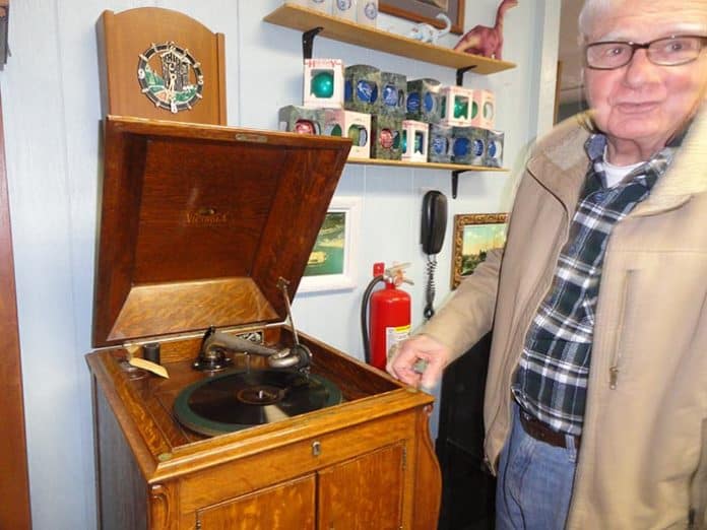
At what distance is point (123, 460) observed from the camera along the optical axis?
0.96 metres

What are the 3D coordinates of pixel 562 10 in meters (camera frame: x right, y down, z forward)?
(1.24, -1.51, 2.92)

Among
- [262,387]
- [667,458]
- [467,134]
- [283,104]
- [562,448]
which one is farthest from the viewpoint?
[467,134]

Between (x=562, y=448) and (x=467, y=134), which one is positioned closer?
(x=562, y=448)

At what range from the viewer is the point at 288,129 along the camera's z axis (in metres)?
1.52

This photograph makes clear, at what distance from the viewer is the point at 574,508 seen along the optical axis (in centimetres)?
93

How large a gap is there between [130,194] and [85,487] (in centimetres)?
91

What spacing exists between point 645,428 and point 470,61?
4.85 ft

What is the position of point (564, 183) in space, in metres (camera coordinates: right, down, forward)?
(0.44, -0.17, 1.03)

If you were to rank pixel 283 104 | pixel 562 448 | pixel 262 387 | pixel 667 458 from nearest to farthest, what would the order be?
pixel 667 458 → pixel 562 448 → pixel 262 387 → pixel 283 104

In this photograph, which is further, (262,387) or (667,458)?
(262,387)

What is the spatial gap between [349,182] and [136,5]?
2.73ft

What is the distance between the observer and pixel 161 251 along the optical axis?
1.24m

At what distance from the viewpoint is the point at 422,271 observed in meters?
2.04

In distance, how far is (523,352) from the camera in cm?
103

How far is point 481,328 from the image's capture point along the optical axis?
1246 mm

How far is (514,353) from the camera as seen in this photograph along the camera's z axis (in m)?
1.04

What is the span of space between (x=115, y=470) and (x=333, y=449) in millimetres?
488

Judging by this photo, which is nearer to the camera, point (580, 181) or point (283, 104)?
point (580, 181)

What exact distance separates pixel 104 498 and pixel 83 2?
1.26 metres

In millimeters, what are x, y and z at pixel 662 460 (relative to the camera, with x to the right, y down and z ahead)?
(522, 330, 831)

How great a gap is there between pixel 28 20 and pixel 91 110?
236mm

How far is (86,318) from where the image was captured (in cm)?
137
